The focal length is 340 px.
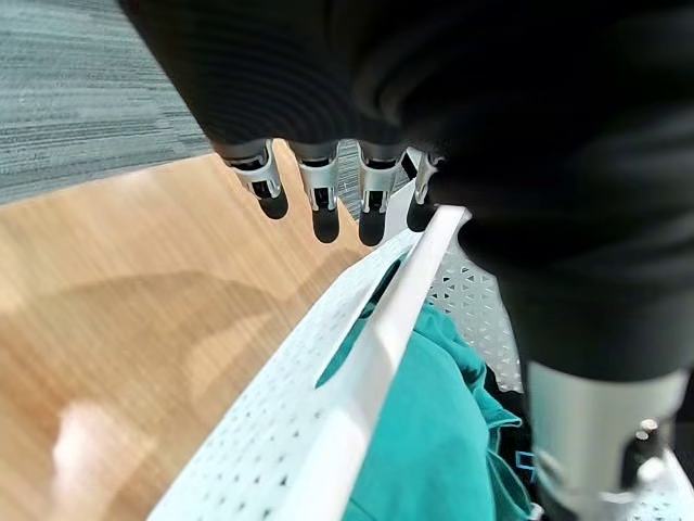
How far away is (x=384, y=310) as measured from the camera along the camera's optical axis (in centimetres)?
11.3

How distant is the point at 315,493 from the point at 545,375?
5.7cm

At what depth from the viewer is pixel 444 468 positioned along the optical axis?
0.170 meters

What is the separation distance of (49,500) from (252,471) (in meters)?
0.091

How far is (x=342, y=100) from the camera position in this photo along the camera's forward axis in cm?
7.3

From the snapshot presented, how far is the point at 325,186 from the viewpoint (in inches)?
6.14

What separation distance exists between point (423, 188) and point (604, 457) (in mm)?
103

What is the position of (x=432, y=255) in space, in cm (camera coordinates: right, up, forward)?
(3.1, 1.0, 13.4)

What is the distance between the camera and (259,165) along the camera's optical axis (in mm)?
127

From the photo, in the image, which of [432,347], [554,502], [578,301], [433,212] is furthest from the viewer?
[432,347]

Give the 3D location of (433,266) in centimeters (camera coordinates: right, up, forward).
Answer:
(3.1, 0.6, 13.2)

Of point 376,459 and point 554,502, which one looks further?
point 376,459

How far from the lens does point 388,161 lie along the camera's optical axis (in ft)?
0.424

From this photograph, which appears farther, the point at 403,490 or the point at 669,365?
the point at 403,490

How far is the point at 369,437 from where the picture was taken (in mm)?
92

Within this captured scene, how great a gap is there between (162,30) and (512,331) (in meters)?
0.088

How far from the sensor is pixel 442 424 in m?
0.180

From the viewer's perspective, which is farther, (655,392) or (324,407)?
(324,407)

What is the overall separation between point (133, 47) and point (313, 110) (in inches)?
37.74

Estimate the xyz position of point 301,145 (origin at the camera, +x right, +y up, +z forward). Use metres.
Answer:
(-0.019, 0.049, 0.123)

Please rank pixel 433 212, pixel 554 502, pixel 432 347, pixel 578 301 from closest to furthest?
pixel 578 301, pixel 554 502, pixel 433 212, pixel 432 347

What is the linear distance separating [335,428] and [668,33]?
0.313ft

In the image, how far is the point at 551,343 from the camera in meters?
0.065
